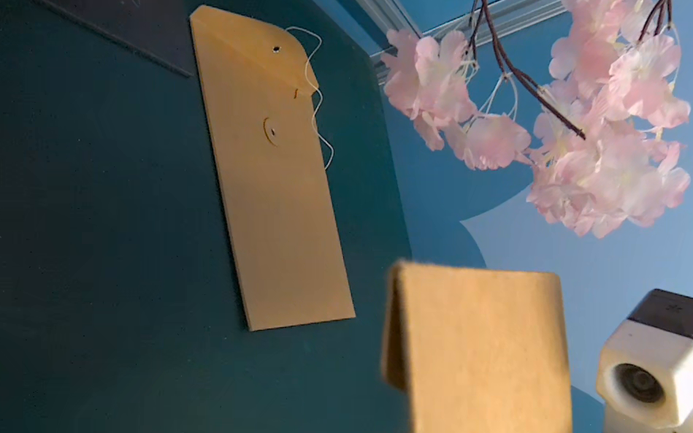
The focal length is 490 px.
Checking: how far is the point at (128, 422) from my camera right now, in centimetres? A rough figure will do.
Roughly 28 centimetres.
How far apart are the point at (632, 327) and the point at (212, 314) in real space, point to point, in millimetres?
Roughly 274 millimetres.
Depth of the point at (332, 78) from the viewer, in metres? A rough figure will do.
Roughly 0.63 metres.
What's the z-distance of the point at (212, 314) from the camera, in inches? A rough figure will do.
Roughly 14 inches.
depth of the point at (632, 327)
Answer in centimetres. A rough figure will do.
Roughly 18 centimetres.
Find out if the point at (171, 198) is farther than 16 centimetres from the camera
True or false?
True.
